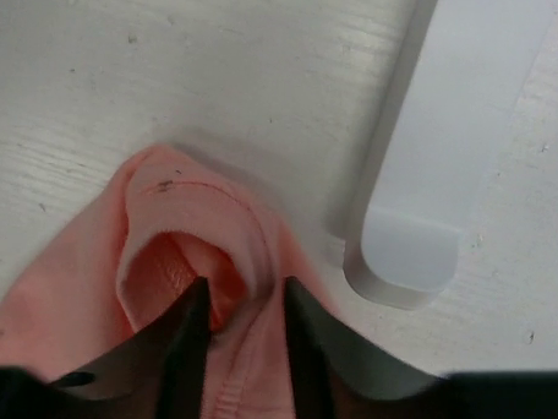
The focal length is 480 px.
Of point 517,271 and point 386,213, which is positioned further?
point 517,271

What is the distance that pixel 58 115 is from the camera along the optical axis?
0.493 feet

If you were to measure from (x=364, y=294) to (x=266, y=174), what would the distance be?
4.8 centimetres

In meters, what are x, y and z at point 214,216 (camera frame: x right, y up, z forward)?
(-0.018, -0.002, 0.132)

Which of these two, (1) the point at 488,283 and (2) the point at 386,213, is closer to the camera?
(2) the point at 386,213

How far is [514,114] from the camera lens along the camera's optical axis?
0.15 m

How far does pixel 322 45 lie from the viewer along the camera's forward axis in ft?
0.47

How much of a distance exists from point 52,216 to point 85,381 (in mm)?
104

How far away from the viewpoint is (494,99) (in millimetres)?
128

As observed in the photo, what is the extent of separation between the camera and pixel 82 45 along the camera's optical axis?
5.67 inches

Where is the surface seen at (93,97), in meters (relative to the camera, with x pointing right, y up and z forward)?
(-0.058, 0.035, 0.148)

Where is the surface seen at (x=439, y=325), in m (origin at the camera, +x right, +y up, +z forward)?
(0.056, -0.040, 0.169)

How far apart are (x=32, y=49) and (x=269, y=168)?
8.2 cm

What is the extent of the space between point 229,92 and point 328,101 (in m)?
0.03

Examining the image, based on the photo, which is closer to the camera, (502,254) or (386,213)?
(386,213)

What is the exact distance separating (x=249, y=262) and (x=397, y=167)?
0.160 feet

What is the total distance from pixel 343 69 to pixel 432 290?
7.0 centimetres

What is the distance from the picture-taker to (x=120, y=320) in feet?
0.47

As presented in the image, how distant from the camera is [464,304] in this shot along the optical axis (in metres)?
0.17

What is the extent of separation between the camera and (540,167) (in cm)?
15.2

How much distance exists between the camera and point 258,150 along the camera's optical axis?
15.2cm
